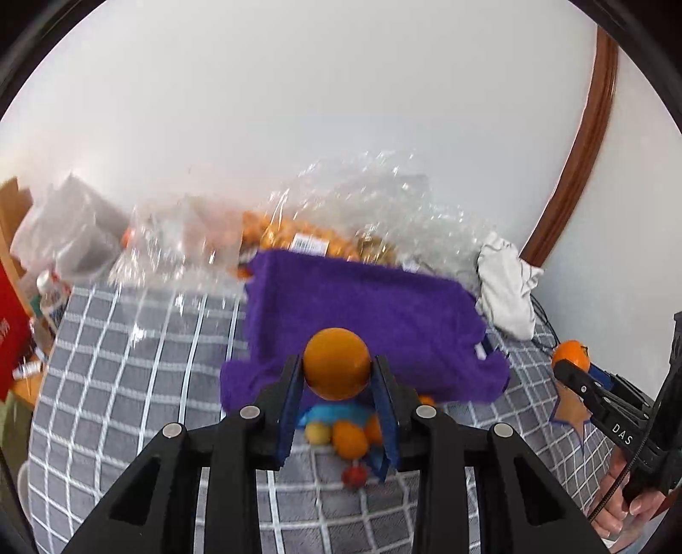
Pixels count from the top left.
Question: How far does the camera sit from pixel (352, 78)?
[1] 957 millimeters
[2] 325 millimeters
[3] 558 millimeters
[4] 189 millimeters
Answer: 2

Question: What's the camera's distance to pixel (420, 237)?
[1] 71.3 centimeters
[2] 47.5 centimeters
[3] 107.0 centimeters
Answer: 2

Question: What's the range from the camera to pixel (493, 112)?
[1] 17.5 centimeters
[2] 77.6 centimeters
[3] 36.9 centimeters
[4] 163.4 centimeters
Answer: 3

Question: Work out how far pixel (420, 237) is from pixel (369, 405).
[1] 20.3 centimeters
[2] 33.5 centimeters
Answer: 2

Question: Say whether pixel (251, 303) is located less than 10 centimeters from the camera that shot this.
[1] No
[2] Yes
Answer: 1

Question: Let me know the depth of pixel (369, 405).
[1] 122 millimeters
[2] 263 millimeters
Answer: 2

